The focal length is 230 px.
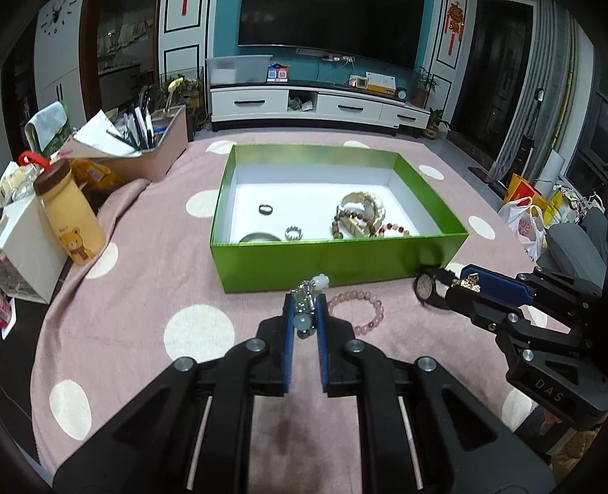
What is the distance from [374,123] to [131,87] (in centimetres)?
335.5

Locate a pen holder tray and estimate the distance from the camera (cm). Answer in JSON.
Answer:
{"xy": [152, 152], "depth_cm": 31.9}

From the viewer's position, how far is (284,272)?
0.704 feet

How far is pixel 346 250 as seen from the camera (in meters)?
0.20

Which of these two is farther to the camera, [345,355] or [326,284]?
[326,284]

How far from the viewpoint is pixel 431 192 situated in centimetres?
28.6

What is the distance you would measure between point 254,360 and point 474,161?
2941 mm

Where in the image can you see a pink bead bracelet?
(361, 310)

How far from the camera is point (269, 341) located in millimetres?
85

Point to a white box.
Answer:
(23,247)

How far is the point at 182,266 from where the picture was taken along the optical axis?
0.24 metres

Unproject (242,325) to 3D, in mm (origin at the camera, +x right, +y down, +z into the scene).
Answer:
(-59, 81, 206)

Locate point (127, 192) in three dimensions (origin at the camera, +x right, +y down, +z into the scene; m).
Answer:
(-0.293, -0.079, 0.299)

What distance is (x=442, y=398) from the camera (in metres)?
0.05

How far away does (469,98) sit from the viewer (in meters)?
1.94

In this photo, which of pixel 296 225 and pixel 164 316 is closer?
pixel 164 316

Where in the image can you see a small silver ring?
(293,233)

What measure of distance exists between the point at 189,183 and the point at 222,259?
0.24 meters

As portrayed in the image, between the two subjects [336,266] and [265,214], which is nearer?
[336,266]

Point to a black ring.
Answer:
[265,209]

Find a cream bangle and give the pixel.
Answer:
[365, 207]

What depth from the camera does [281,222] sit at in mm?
311

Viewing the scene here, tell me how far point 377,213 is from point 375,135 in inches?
75.71
